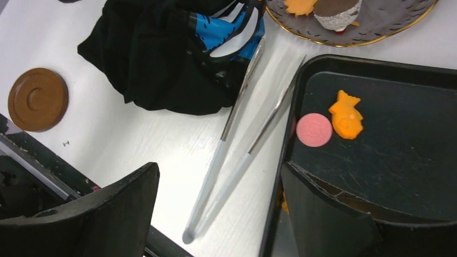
* **lateral correction for the pink disc seen at (313, 127):** Right: 122 mm
* **lateral correction for the brown wooden coaster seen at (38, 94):** Left: 308 mm
* **lateral correction for the black tray seen at (374, 186):** Right: 192 mm
* **the pink disc seen at (313, 127) ahead of fingertips along the gripper's pointing direction:** 135 mm
